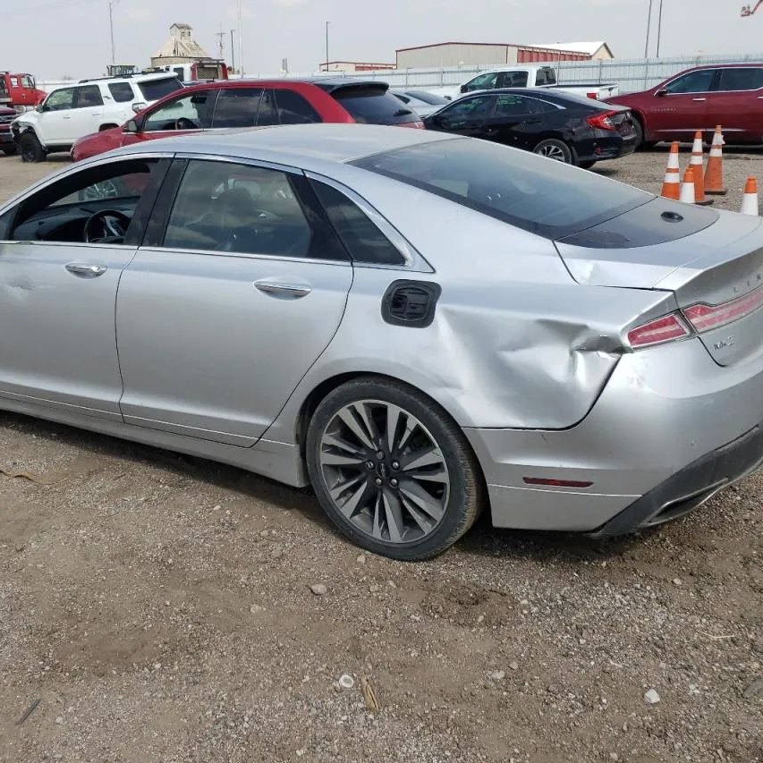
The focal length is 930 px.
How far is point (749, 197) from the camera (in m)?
8.227
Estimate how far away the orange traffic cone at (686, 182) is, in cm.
884.4
